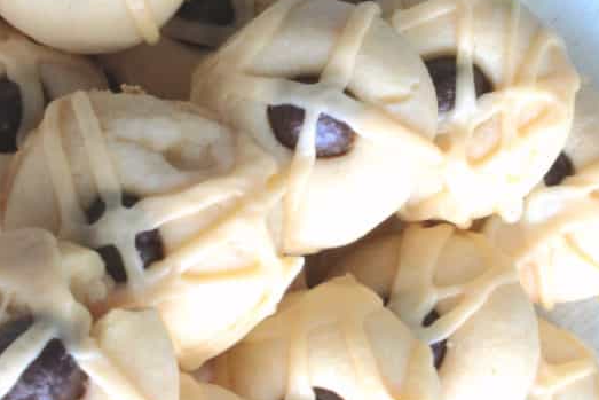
> Roughly how long would you say the cookie at (x=160, y=211) is (inches)? Number only.
1.9
> distance camera the dark chocolate center at (x=33, y=384)
Use inches. Number only.
13.3
> What's the straight distance from the cookie at (x=160, y=211) over to the dark chocolate center at (x=33, y=384) (inches)? Number only.
1.4
